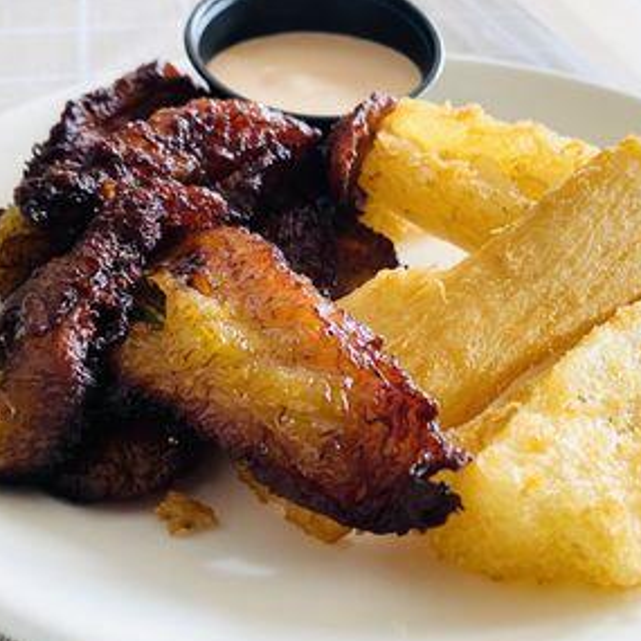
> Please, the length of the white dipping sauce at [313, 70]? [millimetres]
60 mm
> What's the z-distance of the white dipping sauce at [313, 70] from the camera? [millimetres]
395 mm
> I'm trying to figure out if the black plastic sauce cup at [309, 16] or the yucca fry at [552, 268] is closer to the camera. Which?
the yucca fry
